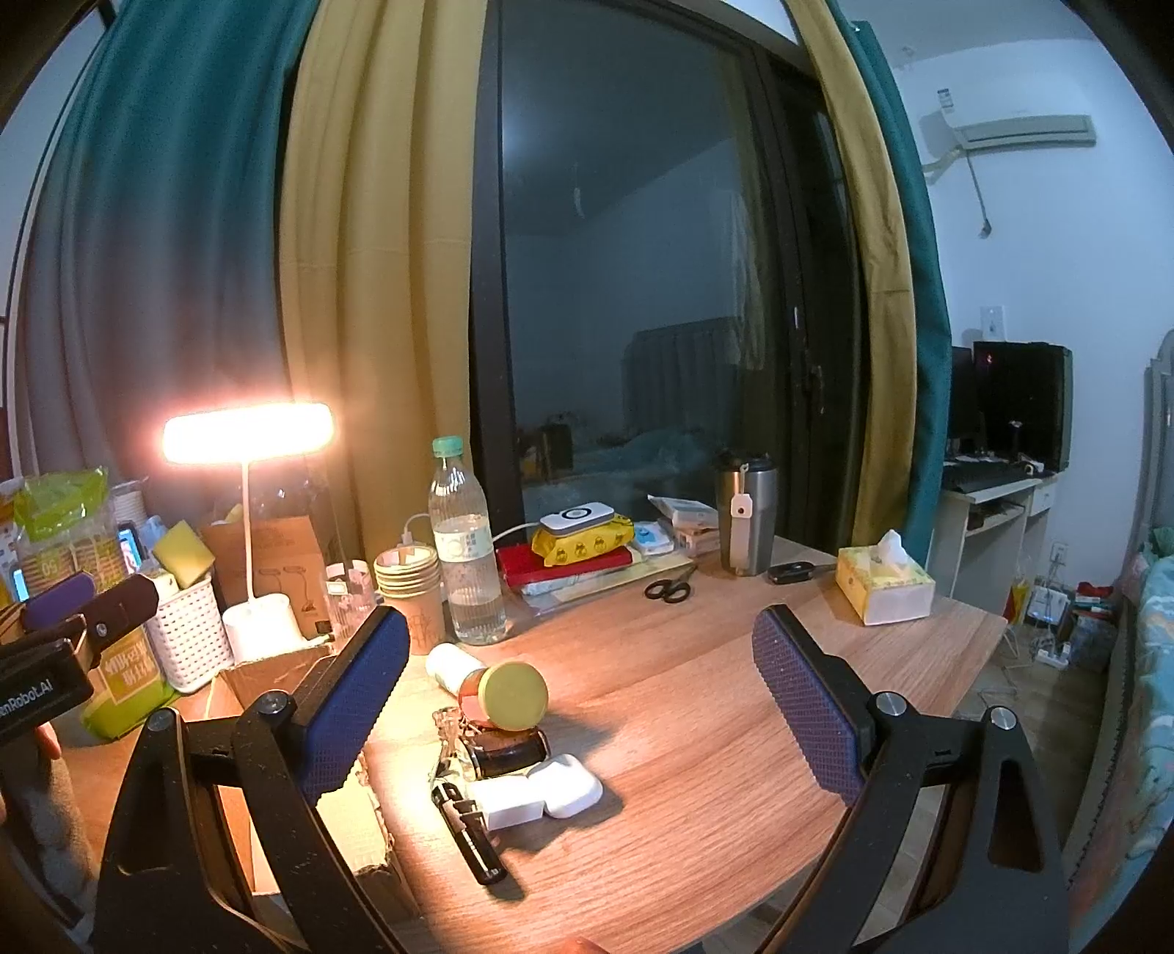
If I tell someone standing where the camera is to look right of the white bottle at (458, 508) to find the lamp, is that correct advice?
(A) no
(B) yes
A
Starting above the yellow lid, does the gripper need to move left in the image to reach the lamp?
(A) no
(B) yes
B
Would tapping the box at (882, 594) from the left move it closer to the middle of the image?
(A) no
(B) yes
A
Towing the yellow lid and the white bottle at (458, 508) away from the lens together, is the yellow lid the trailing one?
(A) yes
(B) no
A
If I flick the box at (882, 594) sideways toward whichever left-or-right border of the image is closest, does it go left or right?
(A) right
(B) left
A
